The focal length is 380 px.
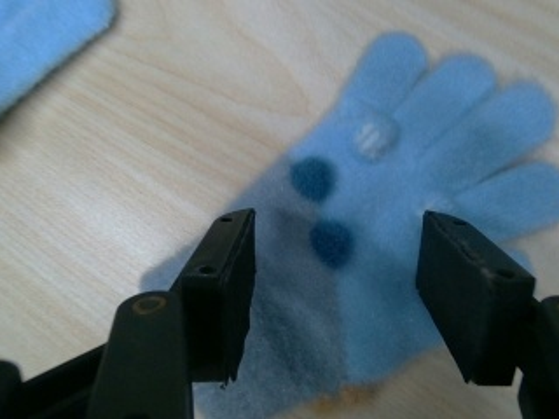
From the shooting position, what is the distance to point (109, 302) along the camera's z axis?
0.440 feet

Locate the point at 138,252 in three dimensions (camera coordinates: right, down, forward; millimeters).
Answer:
(-48, 15, 133)

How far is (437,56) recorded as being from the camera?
0.12 meters

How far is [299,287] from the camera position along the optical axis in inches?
3.67

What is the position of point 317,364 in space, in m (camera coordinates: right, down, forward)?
(0.009, 0.037, 0.091)

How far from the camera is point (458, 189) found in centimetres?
8.9

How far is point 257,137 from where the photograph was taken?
0.13 m

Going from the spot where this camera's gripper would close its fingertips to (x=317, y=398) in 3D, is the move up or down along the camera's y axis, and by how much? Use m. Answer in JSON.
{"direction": "down", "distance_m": 0.041}

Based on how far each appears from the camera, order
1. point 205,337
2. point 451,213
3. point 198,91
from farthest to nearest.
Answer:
point 198,91, point 451,213, point 205,337

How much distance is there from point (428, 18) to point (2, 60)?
14.3 cm

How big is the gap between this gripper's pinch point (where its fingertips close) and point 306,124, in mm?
36

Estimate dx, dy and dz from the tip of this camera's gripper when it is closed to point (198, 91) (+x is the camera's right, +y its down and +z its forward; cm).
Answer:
(-4.2, -4.7, 1.9)

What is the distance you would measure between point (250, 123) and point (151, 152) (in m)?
0.04

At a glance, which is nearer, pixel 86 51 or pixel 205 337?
pixel 205 337

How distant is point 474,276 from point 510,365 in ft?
0.06

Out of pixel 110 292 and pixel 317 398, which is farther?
pixel 110 292

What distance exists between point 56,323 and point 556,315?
0.15 metres

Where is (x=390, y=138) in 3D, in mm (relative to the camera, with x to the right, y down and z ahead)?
(27, -17, 92)

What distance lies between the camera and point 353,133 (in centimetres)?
9.5

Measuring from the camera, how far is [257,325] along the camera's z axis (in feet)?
0.31

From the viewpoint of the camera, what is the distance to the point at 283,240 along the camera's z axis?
96mm

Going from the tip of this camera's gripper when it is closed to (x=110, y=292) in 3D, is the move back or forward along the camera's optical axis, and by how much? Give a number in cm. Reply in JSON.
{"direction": "forward", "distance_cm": 2.2}

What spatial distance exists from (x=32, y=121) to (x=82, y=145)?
2.3 centimetres

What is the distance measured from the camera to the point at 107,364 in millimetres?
53

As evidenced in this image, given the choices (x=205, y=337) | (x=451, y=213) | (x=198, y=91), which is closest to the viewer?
(x=205, y=337)
